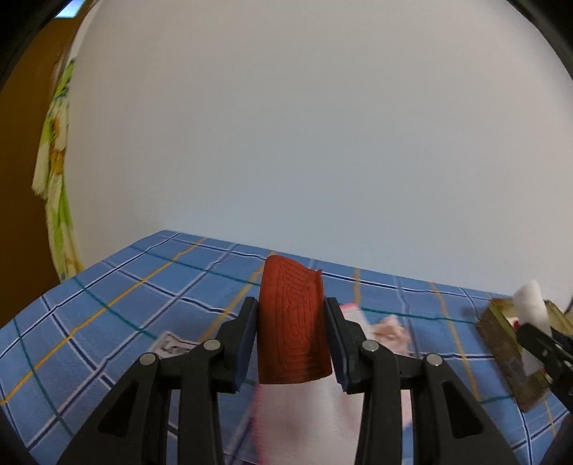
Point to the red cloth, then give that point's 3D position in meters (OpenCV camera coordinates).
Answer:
[292, 325], at (0.002, 0.039, 0.103)

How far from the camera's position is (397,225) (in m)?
0.363

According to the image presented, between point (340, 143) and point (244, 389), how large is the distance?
1.219 feet

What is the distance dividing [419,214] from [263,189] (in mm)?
290

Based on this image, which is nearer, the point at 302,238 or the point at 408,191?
the point at 408,191

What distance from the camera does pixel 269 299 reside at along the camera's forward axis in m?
0.112

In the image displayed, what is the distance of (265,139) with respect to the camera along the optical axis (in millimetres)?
366

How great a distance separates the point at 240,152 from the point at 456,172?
0.405 m

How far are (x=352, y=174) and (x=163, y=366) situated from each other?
1.209 feet

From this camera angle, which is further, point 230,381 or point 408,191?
point 408,191

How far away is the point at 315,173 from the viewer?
14.48 inches

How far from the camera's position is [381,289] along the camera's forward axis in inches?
13.50

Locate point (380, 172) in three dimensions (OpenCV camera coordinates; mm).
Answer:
(157, -126, 339)

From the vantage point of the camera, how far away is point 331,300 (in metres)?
0.109

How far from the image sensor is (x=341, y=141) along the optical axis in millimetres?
338

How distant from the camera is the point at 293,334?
0.330 ft

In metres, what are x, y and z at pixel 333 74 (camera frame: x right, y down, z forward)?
(0.078, -0.299, 0.293)

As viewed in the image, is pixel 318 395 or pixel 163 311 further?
pixel 163 311
